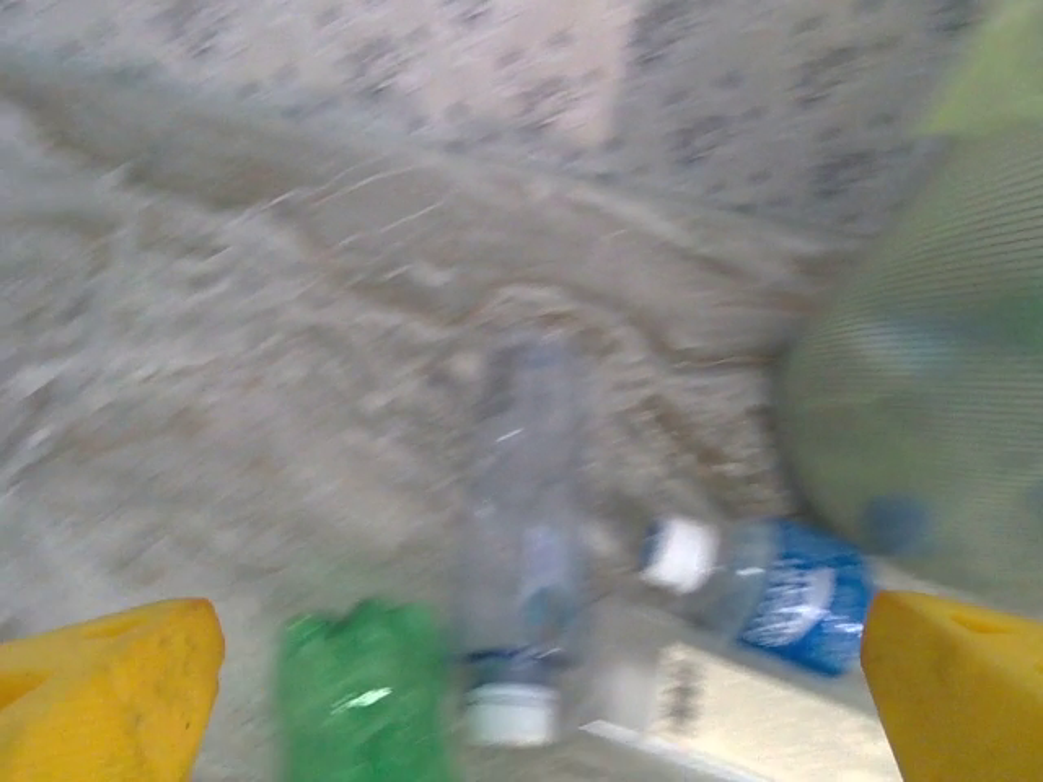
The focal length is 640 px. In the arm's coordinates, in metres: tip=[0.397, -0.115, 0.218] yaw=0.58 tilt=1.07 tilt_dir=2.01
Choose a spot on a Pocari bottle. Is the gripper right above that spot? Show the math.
Pocari bottle: at (523, 574)
Where the gripper would land: (431, 744)
Gap right in the picture ≈ 0.041 m
Gap up in the picture ≈ 0.076 m
Picture right, in the arm's axes = (cos(yaw), sin(yaw)) = (cos(0.58), sin(0.58)) = (0.836, 0.548)
Picture up, in the arm's axes = (-sin(yaw), cos(yaw)) = (-0.548, 0.836)
Move = gap right · picture right + gap up · picture up = 0.041 · (0.836, 0.548) + 0.076 · (-0.548, 0.836) = (-0.007, 0.086) m
Target = tip + move = (0.397, -0.115) + (-0.007, 0.086) = (0.390, -0.029) m
Length of the move = √((-0.007)² + 0.086²) = 0.086 m
Lined up (within 0.02 m)? 0.086 ≥ 0.02, so no
